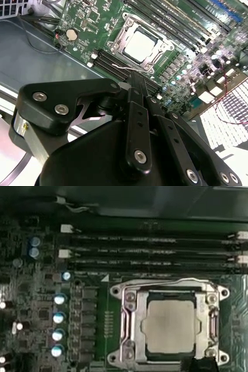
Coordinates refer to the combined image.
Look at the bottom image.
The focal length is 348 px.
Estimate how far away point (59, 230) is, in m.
0.29
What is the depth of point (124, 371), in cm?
28.8
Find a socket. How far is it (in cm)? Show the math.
Pixel: (127, 322)
Edge pixels: (120, 325), (218, 325)
Size in the image = 218 - 120 = 98 px
Real size: about 8.3 cm
Depth = focal length * real size / size in the image = 348 * 8.3 / 98 = 29.5 cm
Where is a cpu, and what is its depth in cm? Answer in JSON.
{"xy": [170, 324], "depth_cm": 29.0}
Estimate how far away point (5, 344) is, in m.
0.28
